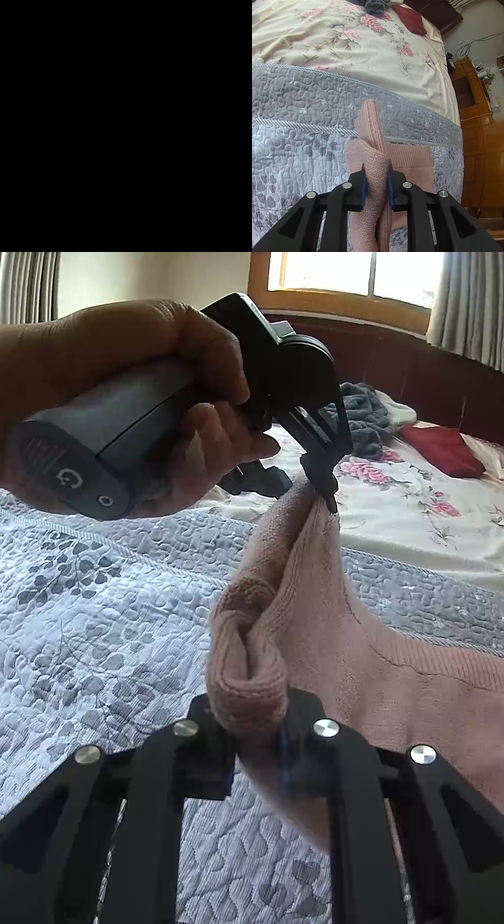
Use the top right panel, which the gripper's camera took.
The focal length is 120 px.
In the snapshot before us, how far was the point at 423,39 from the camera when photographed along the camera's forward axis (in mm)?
764

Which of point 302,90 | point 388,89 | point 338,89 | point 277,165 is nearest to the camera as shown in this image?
point 277,165

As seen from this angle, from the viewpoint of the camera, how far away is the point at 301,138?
0.240 metres

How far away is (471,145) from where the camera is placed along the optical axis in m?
1.263

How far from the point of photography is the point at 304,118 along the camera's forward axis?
250mm

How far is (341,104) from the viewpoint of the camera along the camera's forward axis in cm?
32.0

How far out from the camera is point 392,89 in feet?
1.369

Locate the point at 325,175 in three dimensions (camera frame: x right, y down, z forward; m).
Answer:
(-0.127, 0.118, 0.248)

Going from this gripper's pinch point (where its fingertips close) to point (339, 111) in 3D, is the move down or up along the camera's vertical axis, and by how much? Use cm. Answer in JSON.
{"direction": "up", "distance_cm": 8.1}

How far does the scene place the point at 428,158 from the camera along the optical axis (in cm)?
41.3

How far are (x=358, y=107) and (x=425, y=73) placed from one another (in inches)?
18.08

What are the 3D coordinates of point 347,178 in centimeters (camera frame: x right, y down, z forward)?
(-7.9, 13.2, 27.6)

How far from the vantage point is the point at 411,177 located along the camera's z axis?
0.343 m

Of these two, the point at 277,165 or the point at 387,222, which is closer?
the point at 387,222

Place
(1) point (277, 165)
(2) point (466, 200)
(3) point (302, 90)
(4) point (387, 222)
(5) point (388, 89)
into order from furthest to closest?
(2) point (466, 200) → (5) point (388, 89) → (3) point (302, 90) → (1) point (277, 165) → (4) point (387, 222)

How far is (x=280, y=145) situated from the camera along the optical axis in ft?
0.659

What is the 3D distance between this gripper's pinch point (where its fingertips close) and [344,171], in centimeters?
18.7

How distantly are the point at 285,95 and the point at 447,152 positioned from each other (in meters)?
0.675

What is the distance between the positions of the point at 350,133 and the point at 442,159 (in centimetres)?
41.2

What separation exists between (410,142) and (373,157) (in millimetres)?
328

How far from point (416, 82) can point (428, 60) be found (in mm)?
314

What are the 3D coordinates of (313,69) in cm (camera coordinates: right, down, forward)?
(-17.7, -15.9, 26.8)

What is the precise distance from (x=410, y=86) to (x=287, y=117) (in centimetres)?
44.8

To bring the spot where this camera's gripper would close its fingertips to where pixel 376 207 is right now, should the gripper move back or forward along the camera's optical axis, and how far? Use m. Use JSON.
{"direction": "back", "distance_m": 0.045}

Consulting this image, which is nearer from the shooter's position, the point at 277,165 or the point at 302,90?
the point at 277,165

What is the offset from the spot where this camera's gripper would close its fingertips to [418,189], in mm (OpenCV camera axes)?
(29, 1, -60)
